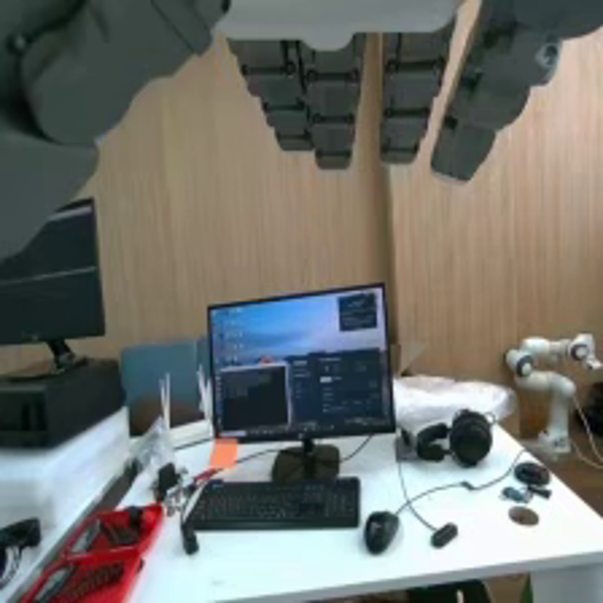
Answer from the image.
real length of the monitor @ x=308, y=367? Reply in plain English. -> The physical length of the monitor @ x=308, y=367 comes to roughly 52.8 centimetres.
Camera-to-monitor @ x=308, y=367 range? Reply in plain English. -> The camera depth at the monitor @ x=308, y=367 is 109.7 centimetres.
